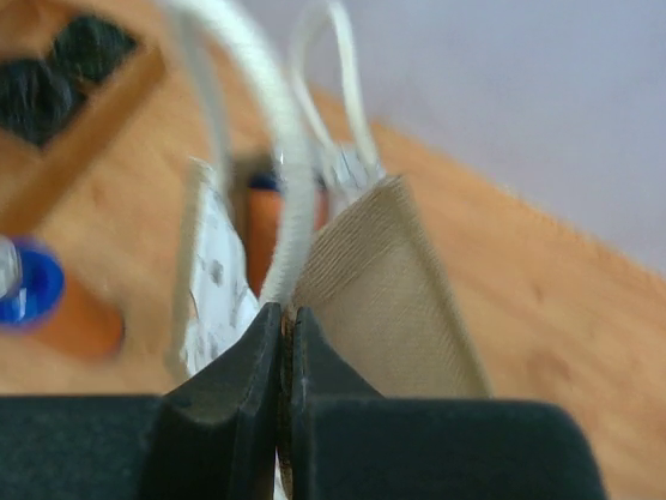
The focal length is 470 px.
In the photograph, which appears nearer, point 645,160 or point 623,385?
point 645,160

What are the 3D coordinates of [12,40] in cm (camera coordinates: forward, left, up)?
(50.5, 36.1, 23.6)

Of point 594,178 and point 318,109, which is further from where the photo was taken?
point 318,109

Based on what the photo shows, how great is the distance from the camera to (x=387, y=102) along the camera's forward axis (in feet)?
1.592

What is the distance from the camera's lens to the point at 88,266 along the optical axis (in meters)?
0.417

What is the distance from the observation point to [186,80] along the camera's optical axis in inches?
20.08

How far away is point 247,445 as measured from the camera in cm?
6.3

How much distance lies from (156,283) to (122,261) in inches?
1.54

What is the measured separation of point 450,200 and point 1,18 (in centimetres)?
52.0

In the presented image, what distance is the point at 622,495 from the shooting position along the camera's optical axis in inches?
15.22

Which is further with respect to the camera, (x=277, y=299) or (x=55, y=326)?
(x=55, y=326)

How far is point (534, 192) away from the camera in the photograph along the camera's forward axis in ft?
1.566

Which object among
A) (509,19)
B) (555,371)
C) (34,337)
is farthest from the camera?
(555,371)

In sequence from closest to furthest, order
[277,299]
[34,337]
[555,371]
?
[277,299] < [34,337] < [555,371]

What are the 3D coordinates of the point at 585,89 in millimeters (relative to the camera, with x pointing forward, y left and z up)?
(363, -192, 122)

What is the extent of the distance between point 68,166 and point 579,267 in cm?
50.8

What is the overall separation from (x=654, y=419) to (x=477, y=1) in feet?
1.245

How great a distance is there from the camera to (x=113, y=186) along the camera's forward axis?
0.452 metres

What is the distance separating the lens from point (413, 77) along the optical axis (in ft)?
1.448

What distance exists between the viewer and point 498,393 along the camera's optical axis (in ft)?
1.342

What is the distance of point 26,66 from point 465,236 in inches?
17.55

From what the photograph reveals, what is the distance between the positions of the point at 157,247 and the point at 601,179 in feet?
1.336

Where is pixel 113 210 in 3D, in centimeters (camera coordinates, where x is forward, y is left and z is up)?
(44.2, 21.4, 3.8)
